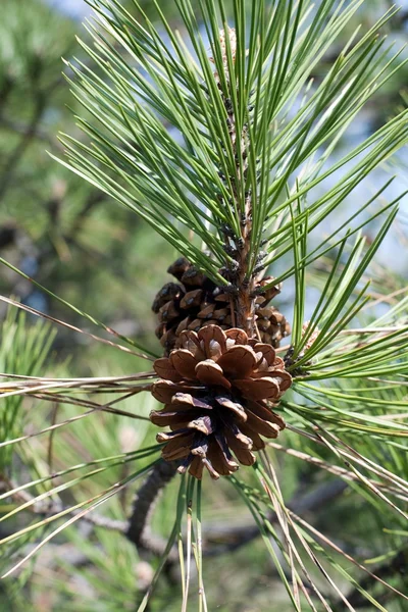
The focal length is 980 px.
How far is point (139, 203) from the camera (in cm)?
41.3
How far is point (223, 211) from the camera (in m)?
0.410
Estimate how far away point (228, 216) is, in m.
0.409
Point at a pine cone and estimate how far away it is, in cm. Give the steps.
Pixel: (217, 399)
Opposite edges: (195, 476), (240, 329)
Apparent size = √((240 − 195)² + (476 − 329)²) = 154 px
Actual size ≈ 6.3 cm
Distance = focal length × actual size / apparent size = 980 × 6.3 / 154 = 40.1 cm
